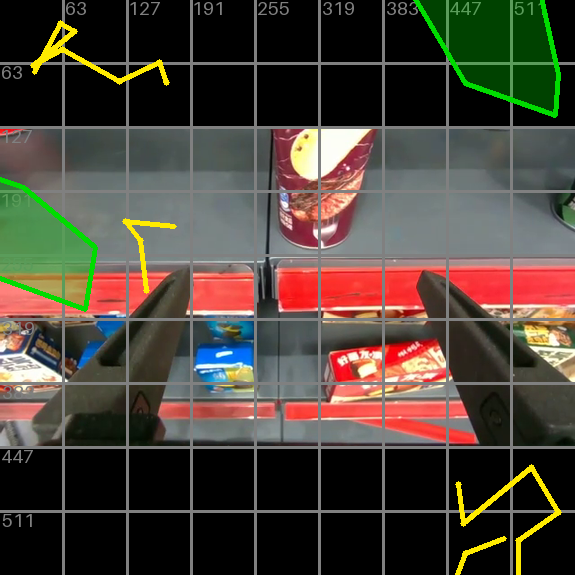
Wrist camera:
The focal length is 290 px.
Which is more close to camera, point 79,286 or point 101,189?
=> point 79,286
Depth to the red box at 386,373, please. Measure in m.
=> 0.508 metres
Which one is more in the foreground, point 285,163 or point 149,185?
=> point 285,163
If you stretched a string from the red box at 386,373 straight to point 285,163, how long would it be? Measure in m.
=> 0.422 metres
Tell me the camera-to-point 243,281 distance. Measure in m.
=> 0.256 metres
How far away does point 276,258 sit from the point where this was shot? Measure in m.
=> 0.255 metres
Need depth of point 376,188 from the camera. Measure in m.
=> 0.304 metres
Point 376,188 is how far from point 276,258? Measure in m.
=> 0.138 metres
